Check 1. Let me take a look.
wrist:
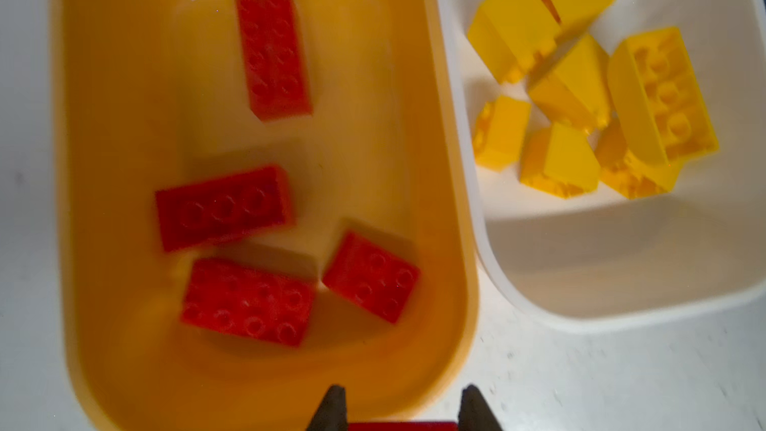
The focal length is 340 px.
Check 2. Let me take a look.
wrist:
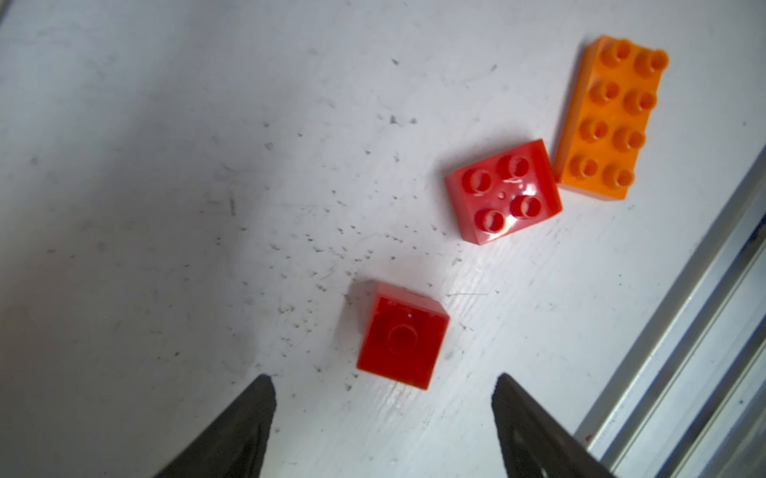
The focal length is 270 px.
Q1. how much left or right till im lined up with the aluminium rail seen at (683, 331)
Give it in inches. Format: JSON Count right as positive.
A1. {"right_in": 6.0}

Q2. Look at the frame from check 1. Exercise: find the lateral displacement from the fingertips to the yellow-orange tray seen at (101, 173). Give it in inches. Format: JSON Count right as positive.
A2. {"right_in": -5.2}

